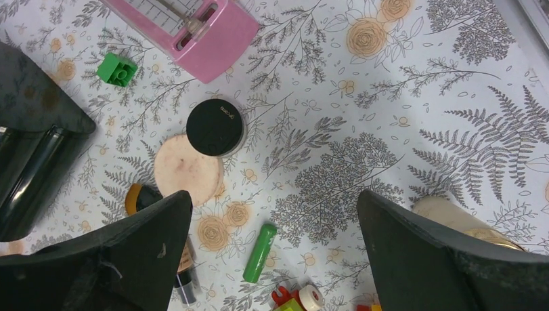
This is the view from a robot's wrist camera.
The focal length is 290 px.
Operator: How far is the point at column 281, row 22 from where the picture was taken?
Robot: 32.3 cm.
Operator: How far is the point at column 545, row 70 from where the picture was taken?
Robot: 26.4 cm.
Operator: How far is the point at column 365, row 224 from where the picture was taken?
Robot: 13.5 cm.
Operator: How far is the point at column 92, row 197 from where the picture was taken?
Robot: 40.1 cm.
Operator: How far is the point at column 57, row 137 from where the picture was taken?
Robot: 33.6 cm.
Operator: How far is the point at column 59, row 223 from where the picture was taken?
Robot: 41.8 cm.
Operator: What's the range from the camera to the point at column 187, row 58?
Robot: 29.1 cm.
